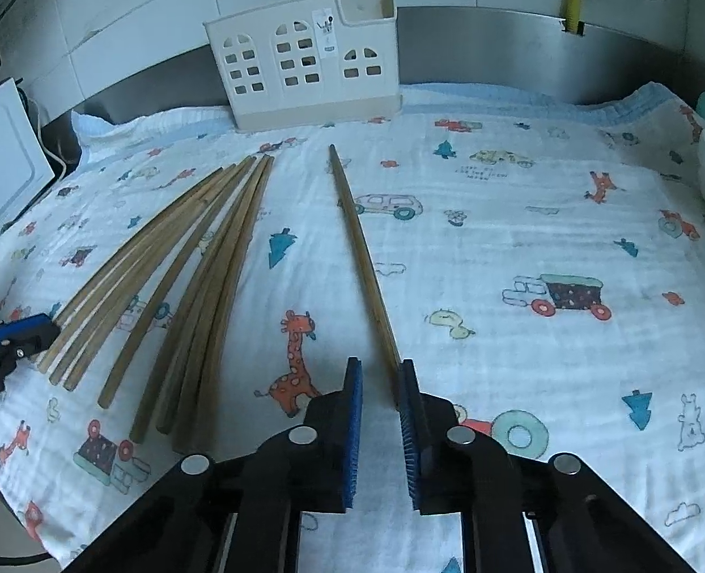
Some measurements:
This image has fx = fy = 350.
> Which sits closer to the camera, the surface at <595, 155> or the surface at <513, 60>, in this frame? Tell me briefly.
The surface at <595, 155>.
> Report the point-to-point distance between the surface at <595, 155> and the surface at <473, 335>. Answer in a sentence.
They're about 22.7 cm apart.
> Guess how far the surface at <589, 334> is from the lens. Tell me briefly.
13.4 cm, roughly.
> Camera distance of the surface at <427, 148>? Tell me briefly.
Maybe 26.7 cm.
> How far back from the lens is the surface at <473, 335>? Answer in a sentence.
It's about 14.6 cm away.
